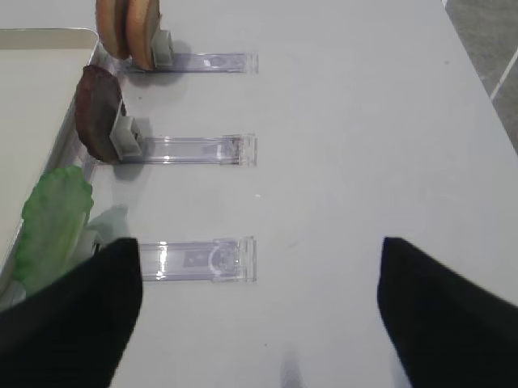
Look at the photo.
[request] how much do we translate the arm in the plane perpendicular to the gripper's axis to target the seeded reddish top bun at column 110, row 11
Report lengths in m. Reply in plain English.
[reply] Move 0.153 m to the left and 0.080 m up.
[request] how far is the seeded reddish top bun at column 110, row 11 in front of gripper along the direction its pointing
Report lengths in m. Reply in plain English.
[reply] Roughly 0.344 m ahead of the tips.
